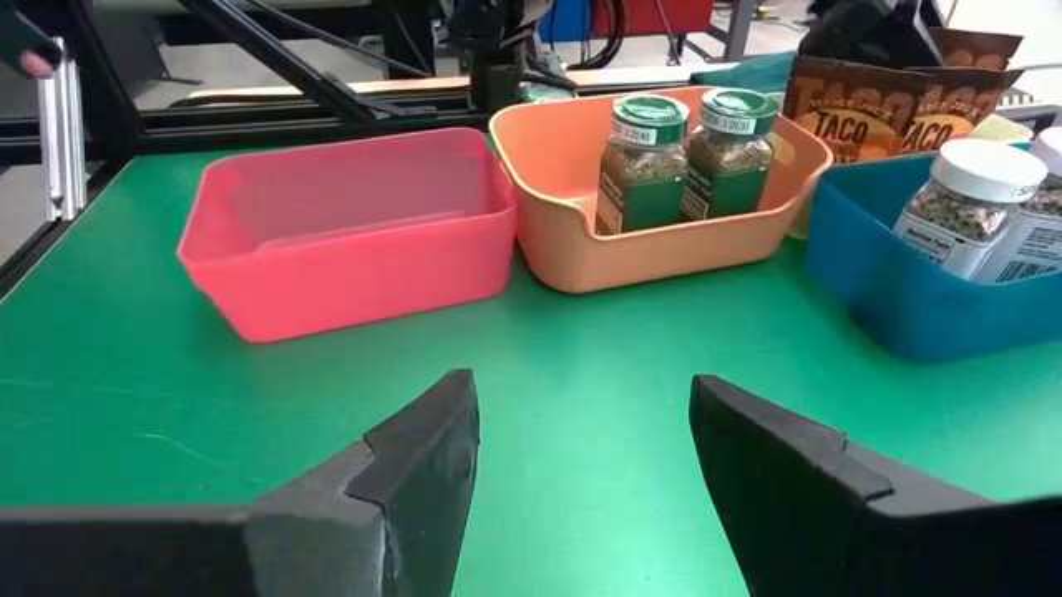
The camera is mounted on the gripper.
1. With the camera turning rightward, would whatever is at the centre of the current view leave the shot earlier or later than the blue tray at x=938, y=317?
Earlier.
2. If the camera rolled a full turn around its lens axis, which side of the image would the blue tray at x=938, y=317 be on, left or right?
Right.
